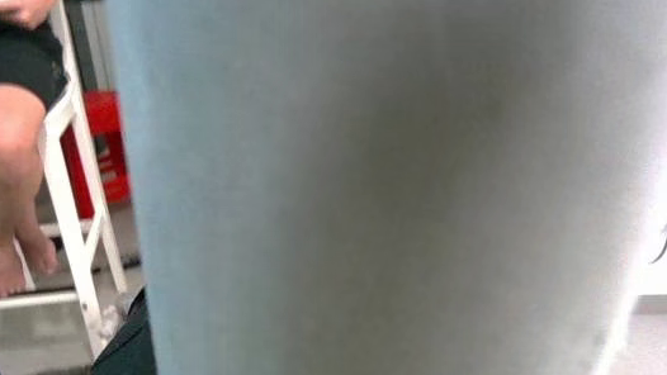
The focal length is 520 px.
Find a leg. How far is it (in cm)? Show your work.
Pixel: (6, 113)
Opposite edges: (3, 83), (24, 286)
Size in pixels = √((24 - 3)² + (286 - 83)²) = 204 px
True size ≈ 36.4 cm
Distance from the camera = focal length · true size / size in pixels = 520 · 36.4 / 204 = 92.8 cm
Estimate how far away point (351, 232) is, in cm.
4.7
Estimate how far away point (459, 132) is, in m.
0.043
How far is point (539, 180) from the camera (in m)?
0.044
